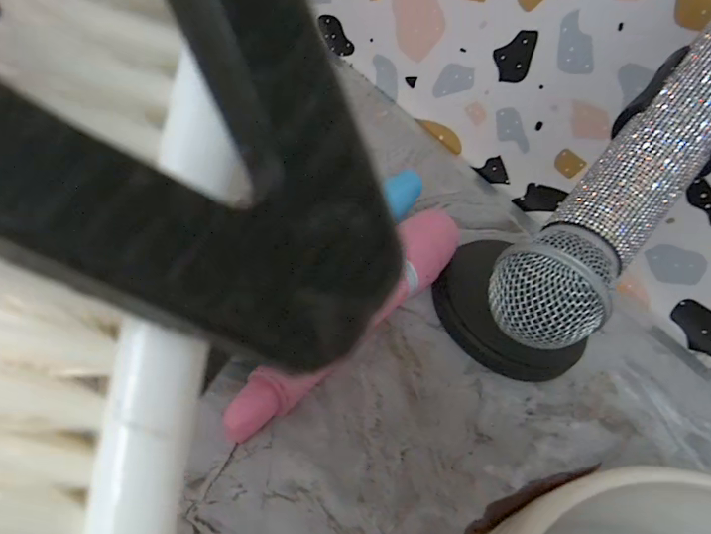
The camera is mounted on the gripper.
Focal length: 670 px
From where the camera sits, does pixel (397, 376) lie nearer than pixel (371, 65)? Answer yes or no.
Yes

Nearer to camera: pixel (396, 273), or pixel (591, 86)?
pixel (396, 273)

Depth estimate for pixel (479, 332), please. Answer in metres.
0.524

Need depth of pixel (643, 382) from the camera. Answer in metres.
0.574

